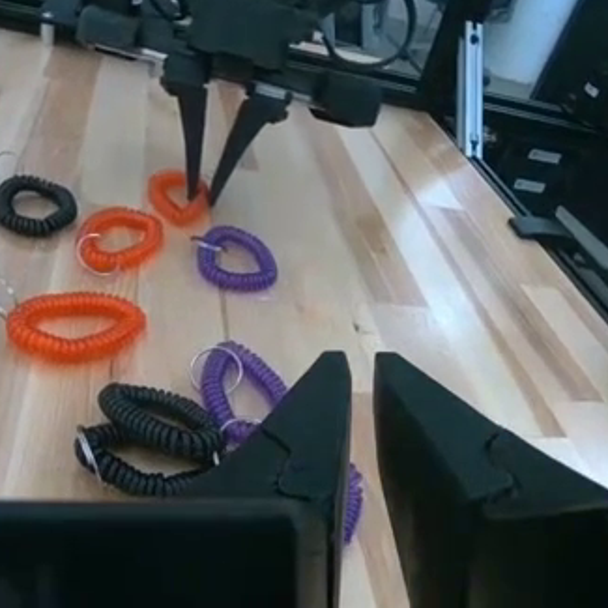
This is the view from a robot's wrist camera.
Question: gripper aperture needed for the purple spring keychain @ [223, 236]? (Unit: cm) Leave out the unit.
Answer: 4.6

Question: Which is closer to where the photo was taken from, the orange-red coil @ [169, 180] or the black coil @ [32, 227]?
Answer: black coil

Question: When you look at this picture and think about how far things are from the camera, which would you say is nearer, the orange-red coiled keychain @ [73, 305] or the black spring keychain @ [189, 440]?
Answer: black spring keychain

